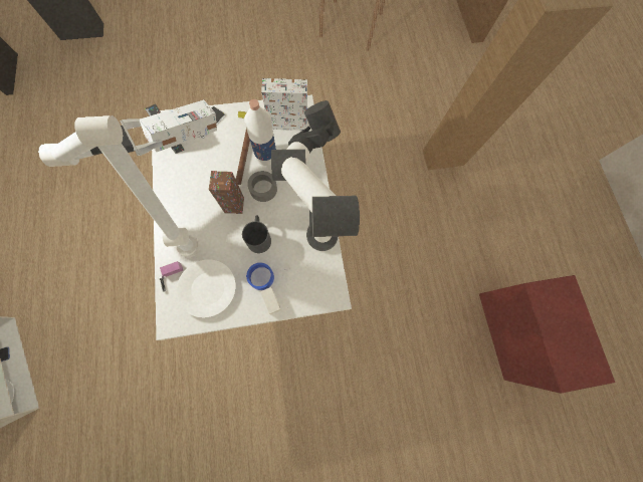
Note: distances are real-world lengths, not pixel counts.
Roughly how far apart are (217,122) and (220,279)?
65.4cm

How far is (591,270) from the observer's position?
6.764 ft

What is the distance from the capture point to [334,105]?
7.619ft

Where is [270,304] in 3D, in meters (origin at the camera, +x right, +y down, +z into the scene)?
(-0.172, 0.216, 1.090)

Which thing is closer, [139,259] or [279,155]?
[279,155]

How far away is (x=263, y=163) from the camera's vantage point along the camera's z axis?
1.269 m

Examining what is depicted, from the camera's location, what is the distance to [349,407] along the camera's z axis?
1780 millimetres

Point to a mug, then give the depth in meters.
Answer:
(322, 117), 1.045 meters

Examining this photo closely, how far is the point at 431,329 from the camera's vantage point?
191.5 centimetres

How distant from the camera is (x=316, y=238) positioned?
1153mm

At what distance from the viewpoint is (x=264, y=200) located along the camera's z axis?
48.54 inches

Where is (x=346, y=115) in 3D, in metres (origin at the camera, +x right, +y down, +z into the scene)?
(0.176, -0.893, 2.303)

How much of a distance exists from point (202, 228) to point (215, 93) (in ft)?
5.000

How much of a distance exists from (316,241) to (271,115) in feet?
1.721

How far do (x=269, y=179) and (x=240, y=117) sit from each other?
12.60 inches

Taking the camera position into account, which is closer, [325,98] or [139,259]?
[139,259]

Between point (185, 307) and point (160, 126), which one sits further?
point (185, 307)

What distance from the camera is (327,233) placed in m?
0.693

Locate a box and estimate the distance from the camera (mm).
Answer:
(285,102), 1182 mm

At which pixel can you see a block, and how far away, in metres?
(270, 300), 1.094 metres
